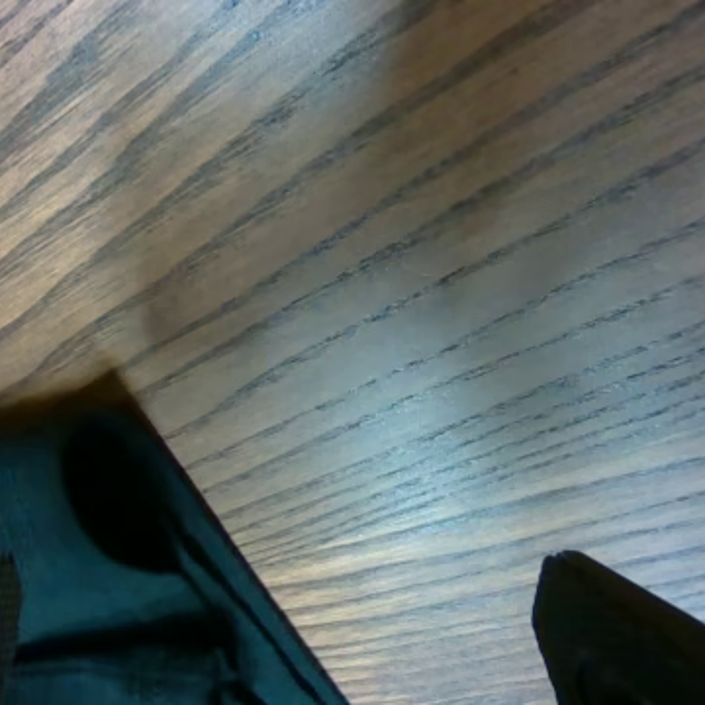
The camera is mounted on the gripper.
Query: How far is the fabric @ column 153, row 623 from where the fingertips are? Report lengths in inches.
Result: 3.6 in
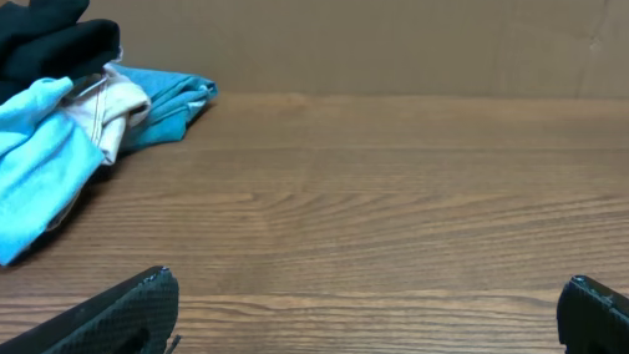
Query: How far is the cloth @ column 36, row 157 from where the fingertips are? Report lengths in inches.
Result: 14.2 in
